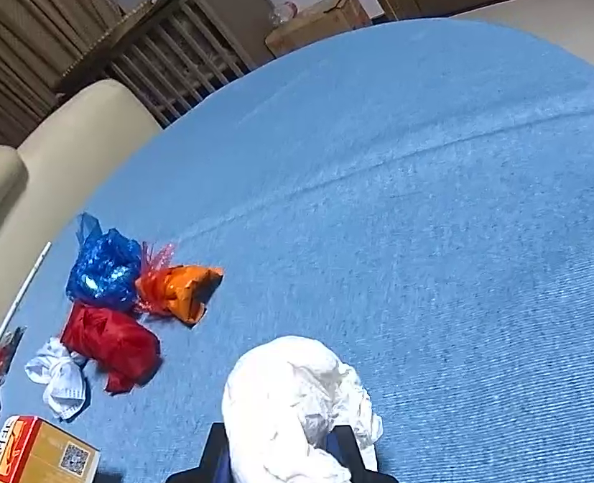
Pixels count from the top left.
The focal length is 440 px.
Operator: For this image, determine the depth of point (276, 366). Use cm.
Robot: 12.3
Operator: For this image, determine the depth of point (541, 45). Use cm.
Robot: 31.3
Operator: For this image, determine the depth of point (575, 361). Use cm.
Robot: 13.8
